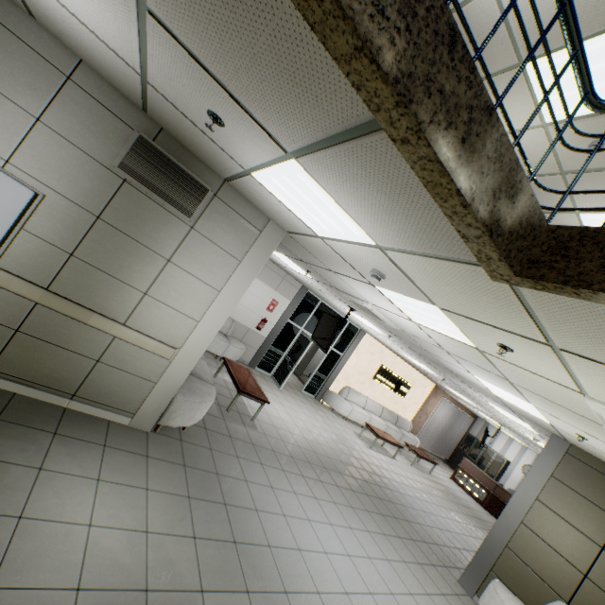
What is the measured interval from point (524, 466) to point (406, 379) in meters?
7.81

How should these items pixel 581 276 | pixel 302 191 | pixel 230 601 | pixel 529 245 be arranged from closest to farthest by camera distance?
pixel 581 276, pixel 529 245, pixel 302 191, pixel 230 601

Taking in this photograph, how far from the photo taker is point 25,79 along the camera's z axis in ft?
9.00

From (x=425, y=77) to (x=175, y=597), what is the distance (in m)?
3.73

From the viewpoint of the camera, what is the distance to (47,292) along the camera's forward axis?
125 inches

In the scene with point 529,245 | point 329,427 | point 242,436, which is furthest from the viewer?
point 329,427

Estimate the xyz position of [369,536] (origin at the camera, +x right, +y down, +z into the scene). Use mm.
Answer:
(1132, 3973, 5137)

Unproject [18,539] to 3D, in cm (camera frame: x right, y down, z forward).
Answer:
(-204, 170, 217)

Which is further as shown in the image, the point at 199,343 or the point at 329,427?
the point at 329,427

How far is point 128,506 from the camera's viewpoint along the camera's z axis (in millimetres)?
2926

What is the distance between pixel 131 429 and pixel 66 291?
191 cm

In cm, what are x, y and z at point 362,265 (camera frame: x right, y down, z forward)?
(65, -41, 329)

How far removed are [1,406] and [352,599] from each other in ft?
14.6

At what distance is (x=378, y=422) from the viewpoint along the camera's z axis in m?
12.5

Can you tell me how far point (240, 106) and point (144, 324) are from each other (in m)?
2.89

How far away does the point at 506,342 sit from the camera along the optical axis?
2676mm

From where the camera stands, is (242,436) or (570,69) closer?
(570,69)

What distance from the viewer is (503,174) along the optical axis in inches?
47.9

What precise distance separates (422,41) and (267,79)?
0.76 meters

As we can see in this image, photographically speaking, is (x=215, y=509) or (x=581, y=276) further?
(x=215, y=509)

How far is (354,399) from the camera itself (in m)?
12.4

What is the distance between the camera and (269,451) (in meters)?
5.70

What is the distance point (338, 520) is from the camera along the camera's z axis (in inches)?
197
